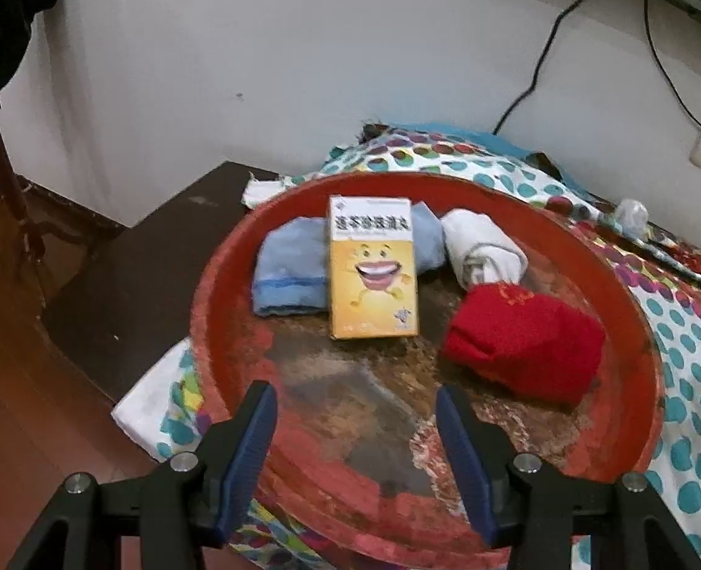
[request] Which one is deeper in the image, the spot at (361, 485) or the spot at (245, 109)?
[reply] The spot at (245, 109).
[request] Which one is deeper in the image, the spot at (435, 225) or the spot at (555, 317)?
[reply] The spot at (435, 225).
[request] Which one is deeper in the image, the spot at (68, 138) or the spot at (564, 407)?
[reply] The spot at (68, 138).
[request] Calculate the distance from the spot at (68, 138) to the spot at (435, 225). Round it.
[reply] About 53in.
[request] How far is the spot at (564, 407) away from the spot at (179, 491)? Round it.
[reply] About 9in.
